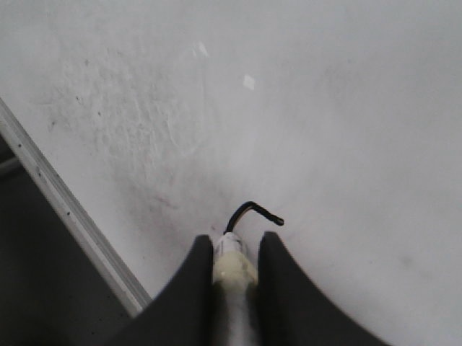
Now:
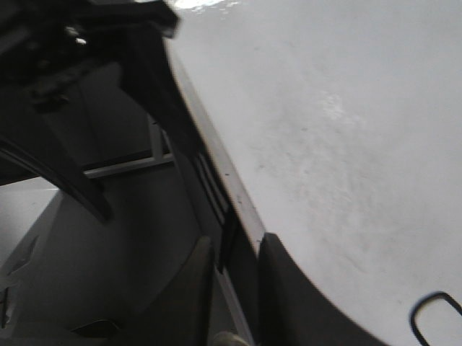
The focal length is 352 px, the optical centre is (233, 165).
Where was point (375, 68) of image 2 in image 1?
out of view
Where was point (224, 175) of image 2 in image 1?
[17, 147]
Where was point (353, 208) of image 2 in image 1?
[152, 140]
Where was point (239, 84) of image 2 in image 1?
[10, 30]
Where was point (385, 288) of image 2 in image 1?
[198, 220]
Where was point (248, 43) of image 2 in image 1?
out of view
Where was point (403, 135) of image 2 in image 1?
[181, 36]
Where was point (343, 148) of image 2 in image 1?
[129, 72]
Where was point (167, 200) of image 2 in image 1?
hidden
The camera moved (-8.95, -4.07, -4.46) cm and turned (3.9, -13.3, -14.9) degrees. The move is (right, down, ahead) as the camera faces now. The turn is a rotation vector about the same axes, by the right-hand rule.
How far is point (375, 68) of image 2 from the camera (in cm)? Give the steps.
Match in image 1: out of view, so can't triangulate
Depth by eye ≈ 29.4 cm
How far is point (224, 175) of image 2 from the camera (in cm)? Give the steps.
Match in image 1: (17, 147)
Lens distortion: small
Without the rotation = (17, 147) rotated by (-3.9, 13.3, 14.9) degrees = (124, 132)
Parallax in x = 124 - 224 = -100 px
Pixels from centre = 124 - 233 = -109 px
Depth = (focal length × move right - pixels from centre × move ahead) / parallax = (352 × (-8.95) - (-109) × (-4.46)) / (-100) = (-3150.4 - 486.14) / (-100) = -3636.54 / (-100) = 36.4 cm
